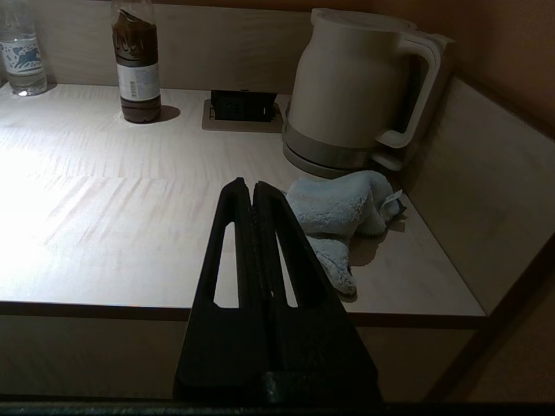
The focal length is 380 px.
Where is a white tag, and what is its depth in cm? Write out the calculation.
Position in the image: (137, 78)
Edge pixels: (119, 83), (159, 82)
Span in the image = √((159 − 119)² + (83 − 82)²) = 40 px
Actual span ≈ 6.0 cm
Distance from the camera = focal length × actual span / span in the image = 380 × 6.0 / 40 = 57.0 cm
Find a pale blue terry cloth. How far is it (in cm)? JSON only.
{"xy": [345, 205], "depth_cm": 35.0}
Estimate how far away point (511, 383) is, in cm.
33.1
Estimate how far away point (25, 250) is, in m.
0.368
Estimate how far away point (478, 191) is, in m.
0.352
